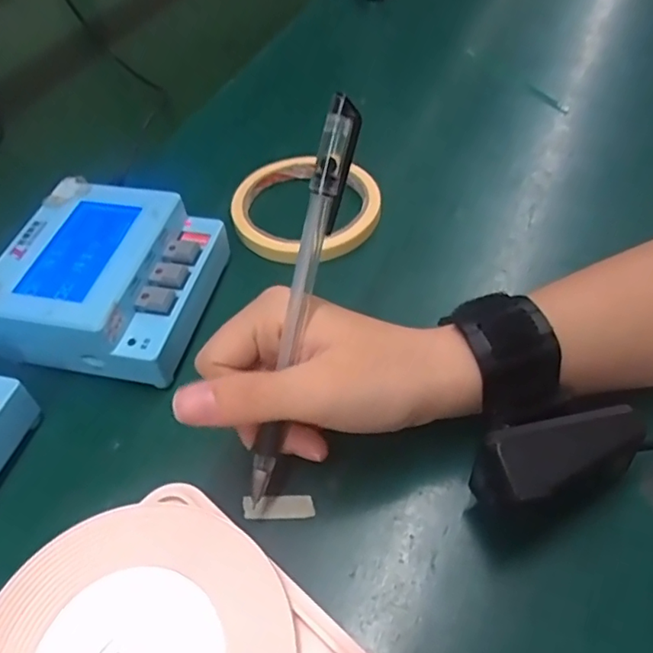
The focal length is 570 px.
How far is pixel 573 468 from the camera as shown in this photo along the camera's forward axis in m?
0.215

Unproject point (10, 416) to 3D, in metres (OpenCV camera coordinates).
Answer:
(-0.147, 0.042, 0.263)

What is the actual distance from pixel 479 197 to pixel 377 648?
0.267m

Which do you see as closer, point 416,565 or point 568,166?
point 416,565

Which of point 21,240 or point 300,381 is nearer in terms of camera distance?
point 300,381

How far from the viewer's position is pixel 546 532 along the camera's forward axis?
0.784ft

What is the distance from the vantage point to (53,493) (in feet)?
0.868

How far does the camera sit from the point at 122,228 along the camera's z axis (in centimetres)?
30.8

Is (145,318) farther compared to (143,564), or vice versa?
(145,318)

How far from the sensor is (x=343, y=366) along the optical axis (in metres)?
0.216

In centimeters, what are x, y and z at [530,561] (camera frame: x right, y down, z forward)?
(8.4, 9.7, 23.3)

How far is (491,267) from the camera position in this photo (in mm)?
335

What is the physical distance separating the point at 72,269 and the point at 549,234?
277 millimetres

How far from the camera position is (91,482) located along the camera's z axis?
26.5 centimetres

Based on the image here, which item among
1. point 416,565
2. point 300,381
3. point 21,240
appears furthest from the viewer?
point 21,240

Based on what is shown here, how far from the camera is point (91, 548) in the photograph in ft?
0.636

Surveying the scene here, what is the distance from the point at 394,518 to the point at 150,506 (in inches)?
4.08

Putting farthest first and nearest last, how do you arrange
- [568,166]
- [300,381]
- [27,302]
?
[568,166] > [27,302] > [300,381]

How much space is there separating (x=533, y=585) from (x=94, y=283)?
0.239 meters

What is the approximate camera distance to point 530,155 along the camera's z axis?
1.301 feet

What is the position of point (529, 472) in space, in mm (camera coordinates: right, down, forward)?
(75, 54, 210)

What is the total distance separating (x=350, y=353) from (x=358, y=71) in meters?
0.582

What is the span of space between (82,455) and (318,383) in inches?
5.41
